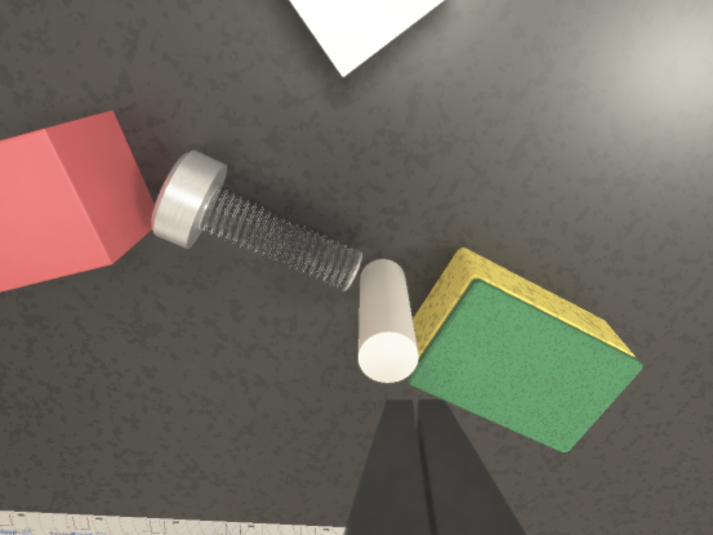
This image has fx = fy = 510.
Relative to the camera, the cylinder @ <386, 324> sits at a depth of 184 mm.
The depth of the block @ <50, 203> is 178 mm.
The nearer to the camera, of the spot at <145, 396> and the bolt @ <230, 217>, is the bolt @ <230, 217>.
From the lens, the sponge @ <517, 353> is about 213 mm away.
